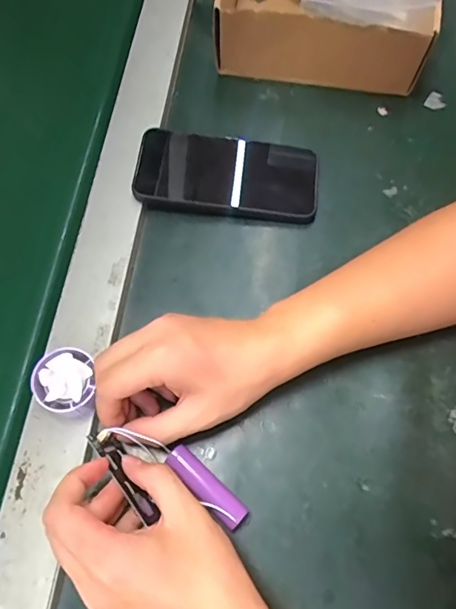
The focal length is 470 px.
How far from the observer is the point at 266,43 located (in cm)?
44.3

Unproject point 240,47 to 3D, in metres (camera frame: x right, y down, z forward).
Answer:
(0.012, -0.244, 0.449)

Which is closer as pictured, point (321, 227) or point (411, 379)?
point (411, 379)

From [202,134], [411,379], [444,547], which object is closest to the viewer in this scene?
[444,547]

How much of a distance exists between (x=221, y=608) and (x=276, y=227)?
287mm

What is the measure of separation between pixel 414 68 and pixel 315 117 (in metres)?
0.100

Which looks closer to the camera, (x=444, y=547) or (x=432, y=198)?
(x=444, y=547)

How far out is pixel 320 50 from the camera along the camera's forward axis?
44.4 centimetres

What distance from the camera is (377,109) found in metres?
0.466

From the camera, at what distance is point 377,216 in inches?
16.66

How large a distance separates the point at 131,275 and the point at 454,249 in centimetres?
25.4

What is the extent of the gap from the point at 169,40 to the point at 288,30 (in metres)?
0.126

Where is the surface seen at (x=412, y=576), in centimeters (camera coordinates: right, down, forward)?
(12.4, 18.2, 31.7)

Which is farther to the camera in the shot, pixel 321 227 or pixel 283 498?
pixel 321 227

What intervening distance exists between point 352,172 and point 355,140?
41mm

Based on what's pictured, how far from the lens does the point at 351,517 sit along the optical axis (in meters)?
0.331

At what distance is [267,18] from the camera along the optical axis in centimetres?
42.1

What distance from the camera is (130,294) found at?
39.3 cm

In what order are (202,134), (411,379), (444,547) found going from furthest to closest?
(202,134)
(411,379)
(444,547)

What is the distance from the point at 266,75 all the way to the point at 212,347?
0.305m

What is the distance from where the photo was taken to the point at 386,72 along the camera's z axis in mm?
453

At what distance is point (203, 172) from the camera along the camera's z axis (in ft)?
1.411

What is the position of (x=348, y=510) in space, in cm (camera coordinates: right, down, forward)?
(8.5, 14.5, 33.3)
